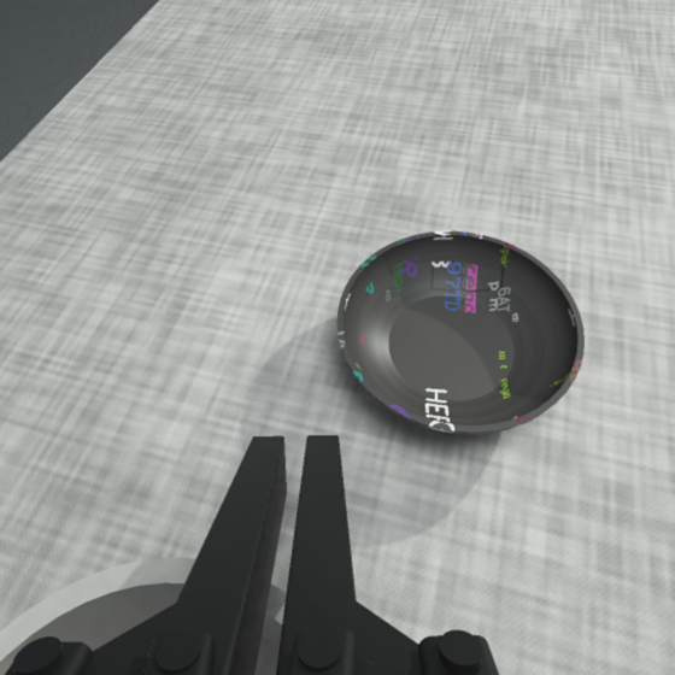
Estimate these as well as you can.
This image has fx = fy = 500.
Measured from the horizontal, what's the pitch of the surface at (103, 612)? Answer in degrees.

84

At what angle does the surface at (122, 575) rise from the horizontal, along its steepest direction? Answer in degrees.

0

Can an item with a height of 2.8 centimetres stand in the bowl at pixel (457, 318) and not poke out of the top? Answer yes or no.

no

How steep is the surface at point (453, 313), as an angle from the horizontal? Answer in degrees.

0

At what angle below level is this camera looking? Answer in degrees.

57

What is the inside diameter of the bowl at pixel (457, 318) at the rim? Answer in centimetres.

7.6

